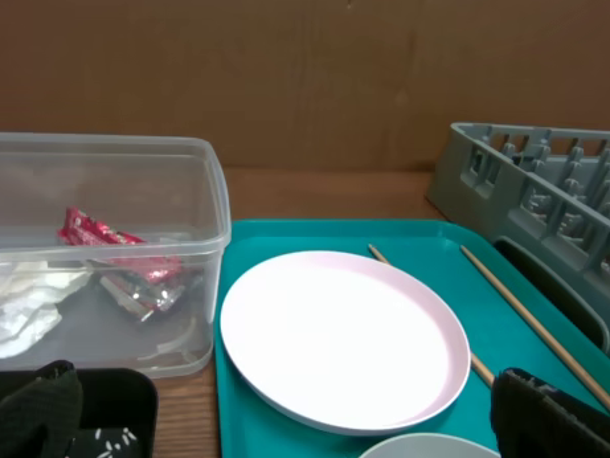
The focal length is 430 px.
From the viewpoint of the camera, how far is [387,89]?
1.996 feet

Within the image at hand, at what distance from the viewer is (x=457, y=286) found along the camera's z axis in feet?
1.384

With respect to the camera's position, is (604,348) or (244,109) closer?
(604,348)

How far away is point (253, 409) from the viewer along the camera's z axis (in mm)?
273

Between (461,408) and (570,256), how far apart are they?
0.636 feet

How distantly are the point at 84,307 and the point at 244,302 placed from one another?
0.123 m

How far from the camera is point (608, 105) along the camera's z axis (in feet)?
2.303

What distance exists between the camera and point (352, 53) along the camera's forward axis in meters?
0.573

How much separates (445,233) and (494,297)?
0.104 meters

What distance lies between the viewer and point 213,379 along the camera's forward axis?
29.2 cm

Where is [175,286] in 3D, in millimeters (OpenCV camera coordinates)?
(-78, 34, 254)

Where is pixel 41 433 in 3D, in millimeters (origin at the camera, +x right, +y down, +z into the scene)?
(-50, 39, 79)

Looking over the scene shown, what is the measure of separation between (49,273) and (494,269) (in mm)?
396

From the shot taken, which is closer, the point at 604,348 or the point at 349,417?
the point at 349,417

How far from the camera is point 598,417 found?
2.78 inches

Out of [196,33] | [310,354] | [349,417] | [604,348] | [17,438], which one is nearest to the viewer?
[17,438]

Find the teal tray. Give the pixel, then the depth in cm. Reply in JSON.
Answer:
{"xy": [260, 417], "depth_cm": 26.9}

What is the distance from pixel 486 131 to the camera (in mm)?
584
